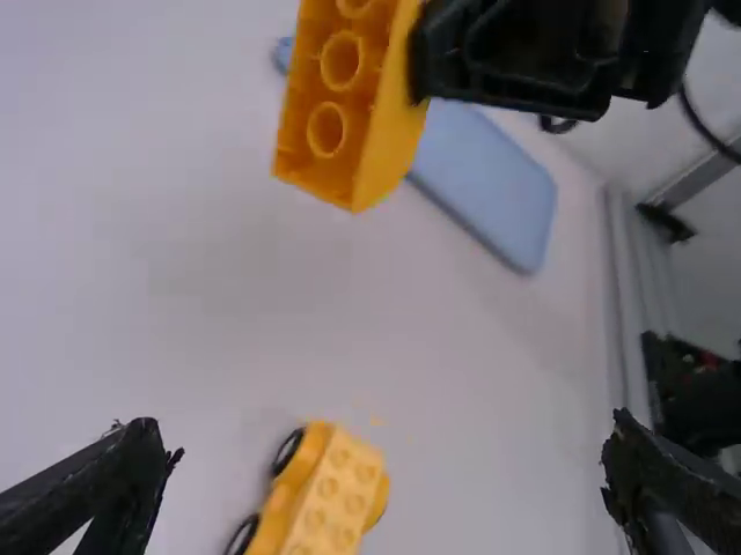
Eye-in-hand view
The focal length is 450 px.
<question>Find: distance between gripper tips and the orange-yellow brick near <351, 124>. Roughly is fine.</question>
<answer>7 cm</answer>
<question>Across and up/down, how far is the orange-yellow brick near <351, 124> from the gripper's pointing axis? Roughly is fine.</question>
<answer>left 1 cm and up 6 cm</answer>
